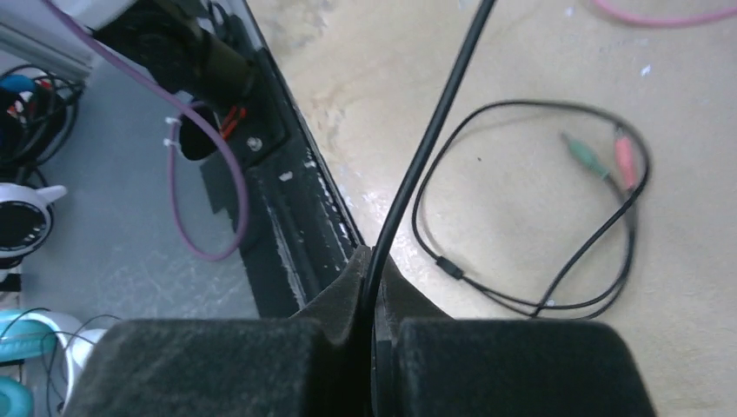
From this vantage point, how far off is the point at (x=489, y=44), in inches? 11.8 in
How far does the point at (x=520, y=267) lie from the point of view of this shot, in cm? 25.8 cm
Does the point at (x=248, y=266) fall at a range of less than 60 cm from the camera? yes
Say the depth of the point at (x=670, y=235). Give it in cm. 22.3 cm
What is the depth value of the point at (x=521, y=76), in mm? 282 mm
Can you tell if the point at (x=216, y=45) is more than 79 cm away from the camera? no
